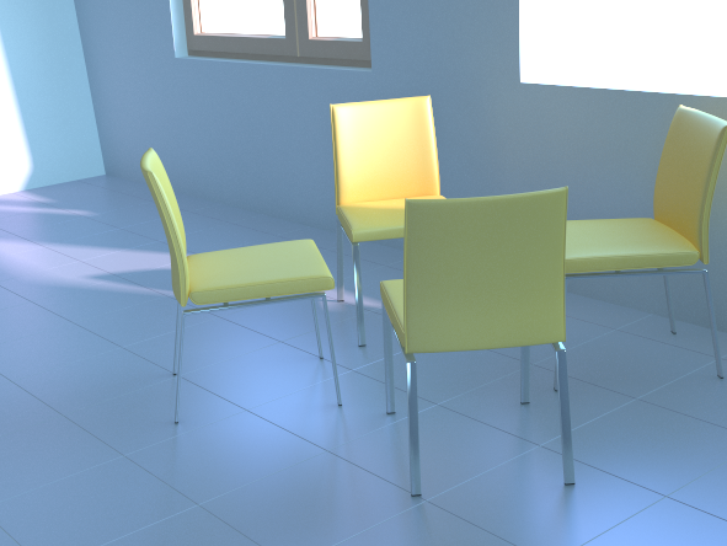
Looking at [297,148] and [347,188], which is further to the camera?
[297,148]

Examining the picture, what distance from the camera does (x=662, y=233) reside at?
315cm

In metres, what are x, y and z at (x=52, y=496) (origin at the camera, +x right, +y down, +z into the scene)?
(-0.75, 0.54, 2.58)

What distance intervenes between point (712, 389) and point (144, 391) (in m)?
1.58

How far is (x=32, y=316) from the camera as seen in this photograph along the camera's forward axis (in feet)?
12.7

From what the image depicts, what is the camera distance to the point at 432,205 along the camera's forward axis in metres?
2.31

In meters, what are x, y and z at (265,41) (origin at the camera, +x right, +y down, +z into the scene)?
(-0.44, -1.05, 4.89)

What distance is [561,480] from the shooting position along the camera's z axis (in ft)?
8.44

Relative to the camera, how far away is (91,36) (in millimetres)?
6008

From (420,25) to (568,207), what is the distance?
2.97 ft

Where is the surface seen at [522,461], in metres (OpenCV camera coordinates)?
(0.38, 0.45, 2.67)

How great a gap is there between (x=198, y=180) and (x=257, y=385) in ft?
8.25

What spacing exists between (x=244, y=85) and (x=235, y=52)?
0.65ft

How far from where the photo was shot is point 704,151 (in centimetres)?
299

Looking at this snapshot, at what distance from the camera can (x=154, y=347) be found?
11.5 feet

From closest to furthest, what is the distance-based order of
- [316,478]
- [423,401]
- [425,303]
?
[425,303] → [316,478] → [423,401]

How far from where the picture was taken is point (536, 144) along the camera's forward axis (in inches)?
149

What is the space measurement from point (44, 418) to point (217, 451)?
575 millimetres

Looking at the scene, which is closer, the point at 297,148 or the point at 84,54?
the point at 297,148

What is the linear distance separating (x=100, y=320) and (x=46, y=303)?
0.34m

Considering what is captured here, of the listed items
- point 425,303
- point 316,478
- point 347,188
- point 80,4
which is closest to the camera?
point 425,303

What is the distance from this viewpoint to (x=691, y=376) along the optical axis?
3.11m

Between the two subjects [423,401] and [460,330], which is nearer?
[460,330]
